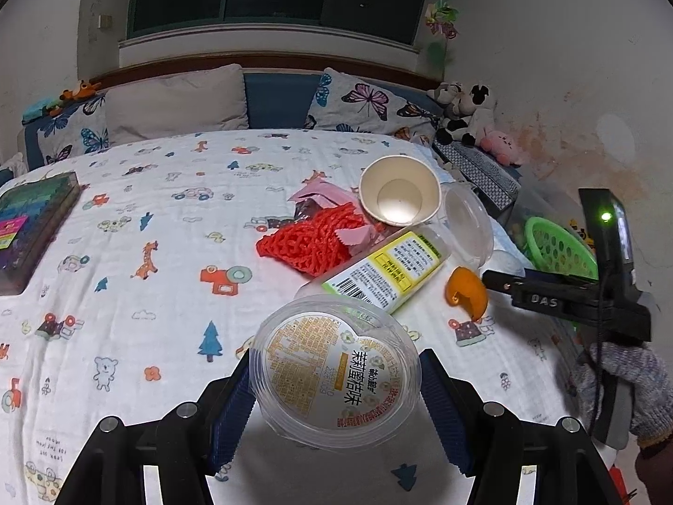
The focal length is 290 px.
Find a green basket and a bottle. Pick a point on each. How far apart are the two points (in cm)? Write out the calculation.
Green basket: at (552, 248), depth ≈ 43.1 cm
Bottle: at (384, 275), depth ≈ 18.3 cm
Difference across the image ≈ 38.1 cm
Depth difference = 43.1 − 18.3 = 24.8 cm
Straight-line distance = √(difference across the image² + depth difference²) = √(38.1² + 24.8²) = 45.5 cm
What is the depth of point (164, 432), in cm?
6.2
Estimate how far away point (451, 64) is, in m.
1.27
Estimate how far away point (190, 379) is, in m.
0.17
